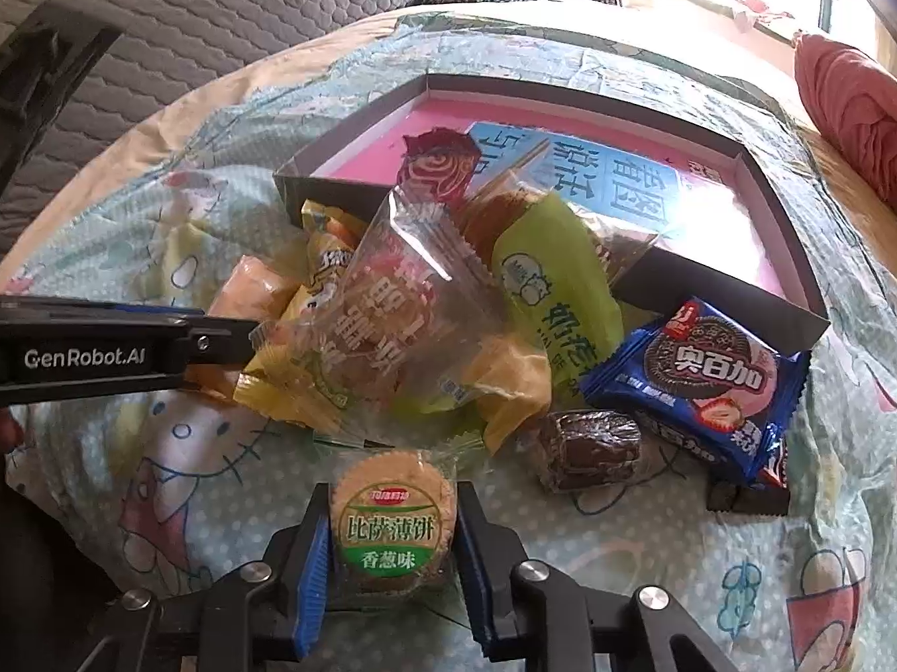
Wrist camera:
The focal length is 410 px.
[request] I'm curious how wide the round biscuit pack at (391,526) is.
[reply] My estimate is 3.1 centimetres.
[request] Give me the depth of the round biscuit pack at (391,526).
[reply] Estimated at 9.7 centimetres.
